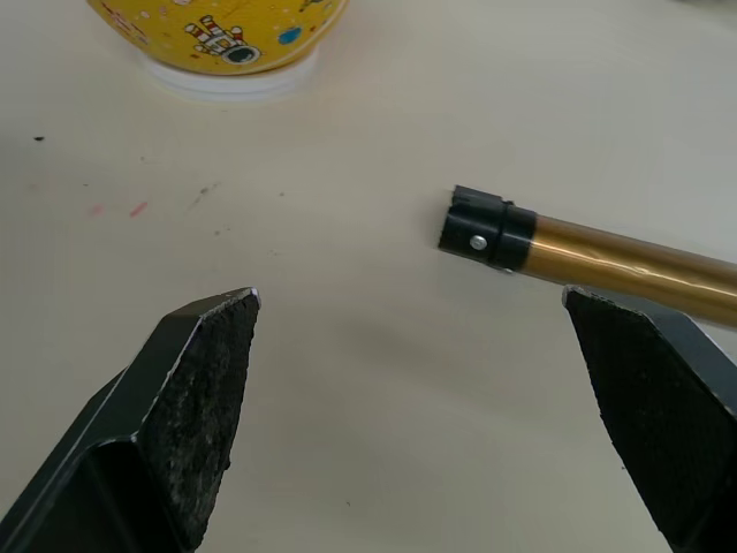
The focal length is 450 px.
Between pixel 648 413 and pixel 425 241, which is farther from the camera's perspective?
pixel 425 241

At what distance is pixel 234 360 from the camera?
0.09 m

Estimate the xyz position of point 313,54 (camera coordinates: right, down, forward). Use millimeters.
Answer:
(-36, -145, 295)

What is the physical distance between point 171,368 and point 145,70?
0.30 meters

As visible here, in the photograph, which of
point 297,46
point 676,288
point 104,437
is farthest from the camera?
point 297,46

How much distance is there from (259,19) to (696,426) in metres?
0.24

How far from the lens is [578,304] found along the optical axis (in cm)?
9.7

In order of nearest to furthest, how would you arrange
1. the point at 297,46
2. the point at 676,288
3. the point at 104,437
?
the point at 104,437 → the point at 676,288 → the point at 297,46

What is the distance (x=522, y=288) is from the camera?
0.710 feet

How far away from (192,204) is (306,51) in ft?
0.40

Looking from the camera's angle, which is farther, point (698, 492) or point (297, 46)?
point (297, 46)

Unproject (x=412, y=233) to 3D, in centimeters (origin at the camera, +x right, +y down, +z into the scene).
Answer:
(2.2, -2.1, 22.9)

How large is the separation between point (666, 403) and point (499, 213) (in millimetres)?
146

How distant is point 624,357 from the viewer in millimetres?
79

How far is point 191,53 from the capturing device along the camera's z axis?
0.784 feet

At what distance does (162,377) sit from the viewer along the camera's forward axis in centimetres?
6.3

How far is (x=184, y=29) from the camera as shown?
0.726 feet

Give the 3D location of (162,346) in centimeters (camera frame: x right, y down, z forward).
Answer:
(-3.1, 1.1, 6.9)

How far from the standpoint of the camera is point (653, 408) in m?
0.07

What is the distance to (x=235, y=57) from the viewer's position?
24.4 cm

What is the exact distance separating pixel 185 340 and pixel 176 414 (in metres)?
0.01

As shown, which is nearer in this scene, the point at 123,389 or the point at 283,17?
the point at 123,389
